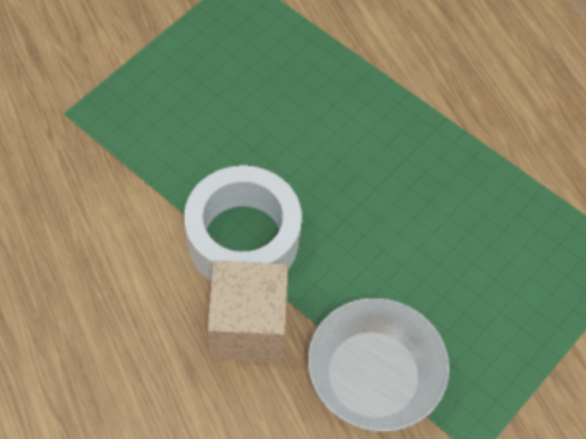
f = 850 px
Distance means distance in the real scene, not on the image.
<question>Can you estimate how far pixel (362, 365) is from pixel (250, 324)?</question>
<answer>4.8 inches</answer>
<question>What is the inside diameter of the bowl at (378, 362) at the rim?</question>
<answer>4.7 inches</answer>
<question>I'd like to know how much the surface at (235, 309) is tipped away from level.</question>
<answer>0 deg</answer>
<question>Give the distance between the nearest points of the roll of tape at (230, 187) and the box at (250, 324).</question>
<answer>0.2 inches</answer>
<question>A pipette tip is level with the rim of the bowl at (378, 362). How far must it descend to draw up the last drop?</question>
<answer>1.3 inches</answer>
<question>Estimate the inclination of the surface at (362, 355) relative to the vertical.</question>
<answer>90 deg</answer>
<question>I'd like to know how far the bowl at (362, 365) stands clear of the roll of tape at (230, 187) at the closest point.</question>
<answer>2.7 inches</answer>
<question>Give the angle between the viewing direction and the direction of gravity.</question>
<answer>29 deg</answer>
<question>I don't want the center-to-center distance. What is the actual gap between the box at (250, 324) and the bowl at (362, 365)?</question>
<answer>0.9 inches</answer>
